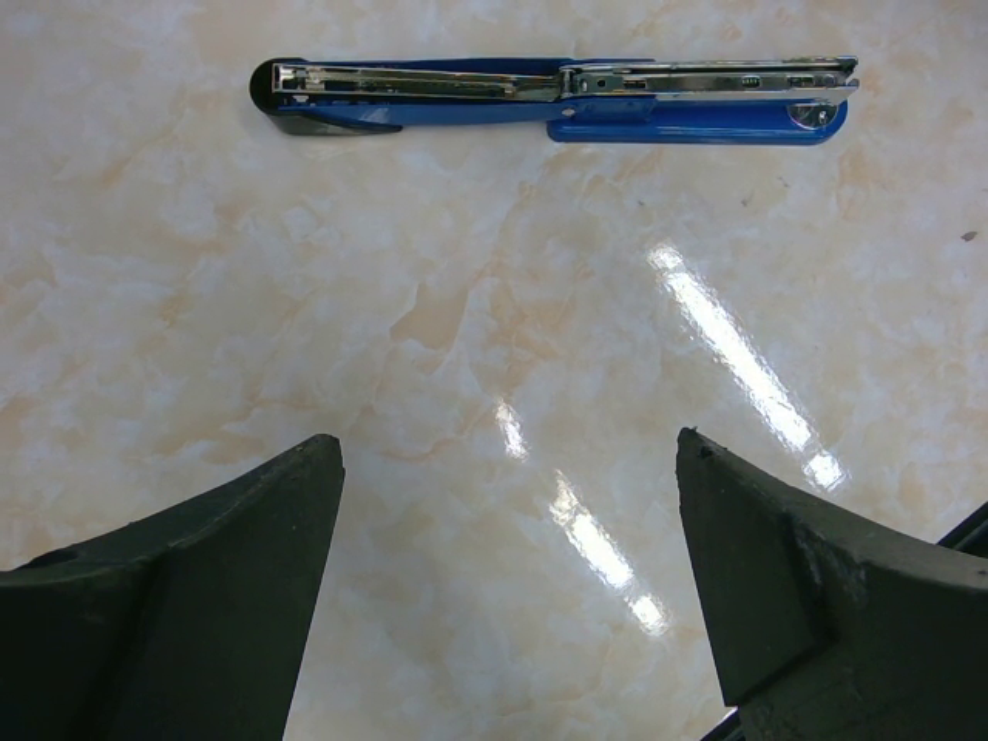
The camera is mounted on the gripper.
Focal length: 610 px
The blue stapler near (x=791, y=101) is at a depth of 29.0cm.
Lengthwise, the blue stapler near (x=791, y=101) comes in at around 28.0cm.
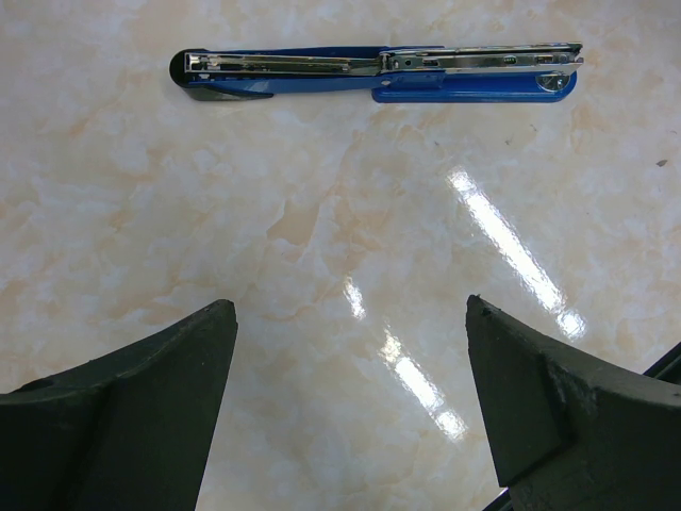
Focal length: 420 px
The blue stapler near (x=533, y=73) is at a depth of 29.3cm.
